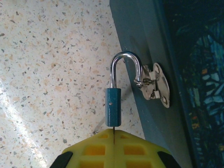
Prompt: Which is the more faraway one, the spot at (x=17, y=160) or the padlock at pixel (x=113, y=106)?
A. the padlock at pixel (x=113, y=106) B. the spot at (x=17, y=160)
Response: B

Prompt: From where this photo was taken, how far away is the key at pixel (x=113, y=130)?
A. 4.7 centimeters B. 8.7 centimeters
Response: B

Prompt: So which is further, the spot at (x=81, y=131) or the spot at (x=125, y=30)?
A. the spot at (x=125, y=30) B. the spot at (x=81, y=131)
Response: B

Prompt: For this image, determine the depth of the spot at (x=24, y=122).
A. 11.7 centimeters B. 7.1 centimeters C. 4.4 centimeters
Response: A

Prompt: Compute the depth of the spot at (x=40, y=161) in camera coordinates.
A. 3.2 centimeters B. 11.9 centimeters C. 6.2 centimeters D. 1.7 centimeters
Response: B

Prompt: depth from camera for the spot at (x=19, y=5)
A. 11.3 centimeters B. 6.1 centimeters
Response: A

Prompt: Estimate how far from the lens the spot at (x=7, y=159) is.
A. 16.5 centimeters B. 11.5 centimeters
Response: B

